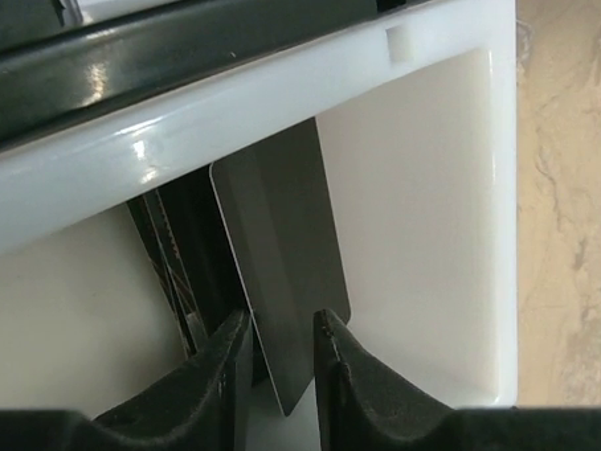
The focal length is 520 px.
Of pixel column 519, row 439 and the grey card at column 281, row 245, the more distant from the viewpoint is the grey card at column 281, row 245.
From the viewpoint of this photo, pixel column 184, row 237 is 14 cm away.
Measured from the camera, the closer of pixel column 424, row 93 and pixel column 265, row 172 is pixel column 424, row 93.
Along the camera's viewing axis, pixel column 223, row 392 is 9 cm out.
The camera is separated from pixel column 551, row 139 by 29 cm.
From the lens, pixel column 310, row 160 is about 16 cm away.
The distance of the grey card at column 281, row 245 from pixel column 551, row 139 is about 20 cm.
